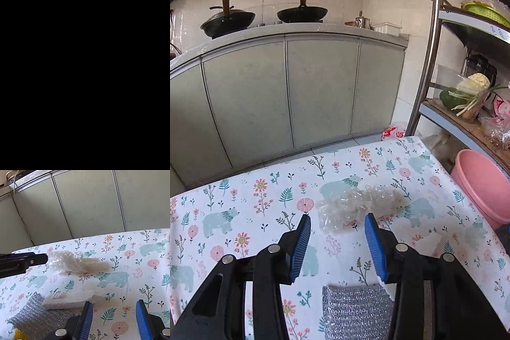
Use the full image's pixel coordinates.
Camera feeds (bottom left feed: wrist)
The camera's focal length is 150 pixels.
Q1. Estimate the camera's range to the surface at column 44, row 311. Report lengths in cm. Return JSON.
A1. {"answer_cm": 23.2}

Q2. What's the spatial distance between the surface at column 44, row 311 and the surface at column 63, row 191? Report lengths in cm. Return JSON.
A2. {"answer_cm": 87.6}

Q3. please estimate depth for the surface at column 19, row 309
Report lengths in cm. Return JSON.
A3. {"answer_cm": 27.1}

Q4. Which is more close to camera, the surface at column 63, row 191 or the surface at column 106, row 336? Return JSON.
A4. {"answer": "surface at column 106, row 336"}

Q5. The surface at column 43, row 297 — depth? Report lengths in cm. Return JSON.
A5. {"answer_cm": 27.2}

